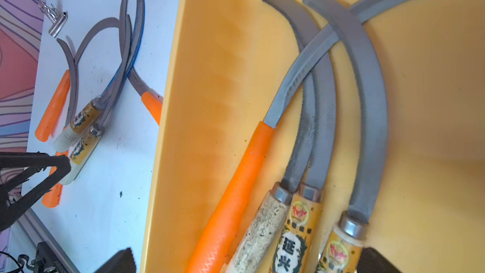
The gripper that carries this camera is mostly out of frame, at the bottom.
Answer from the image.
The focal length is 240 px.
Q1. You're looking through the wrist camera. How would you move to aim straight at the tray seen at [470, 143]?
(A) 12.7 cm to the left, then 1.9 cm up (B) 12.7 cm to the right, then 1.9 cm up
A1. (B)

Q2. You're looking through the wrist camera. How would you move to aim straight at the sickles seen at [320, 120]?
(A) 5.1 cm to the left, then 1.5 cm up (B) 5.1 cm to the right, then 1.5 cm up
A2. (B)

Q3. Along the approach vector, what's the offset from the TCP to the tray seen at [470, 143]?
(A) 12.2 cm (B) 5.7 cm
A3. (B)

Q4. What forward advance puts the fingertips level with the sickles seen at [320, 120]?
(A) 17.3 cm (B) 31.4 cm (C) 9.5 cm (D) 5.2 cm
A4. (C)

